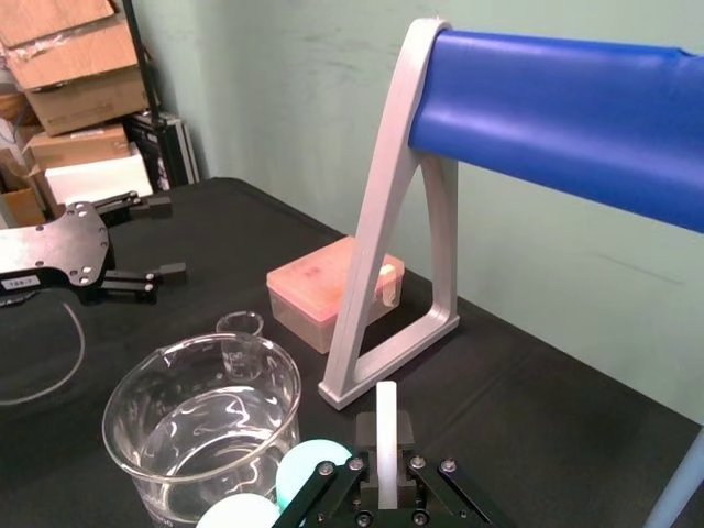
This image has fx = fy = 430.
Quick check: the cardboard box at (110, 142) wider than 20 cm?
nope
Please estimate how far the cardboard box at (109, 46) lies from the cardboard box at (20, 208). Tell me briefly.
Straight line: 91.0 cm.
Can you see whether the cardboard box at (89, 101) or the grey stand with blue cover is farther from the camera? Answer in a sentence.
I'd go with the cardboard box.
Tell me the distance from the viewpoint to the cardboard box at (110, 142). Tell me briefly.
148.2 cm or so.
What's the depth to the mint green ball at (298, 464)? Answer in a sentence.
I'd estimate 18.5 cm.
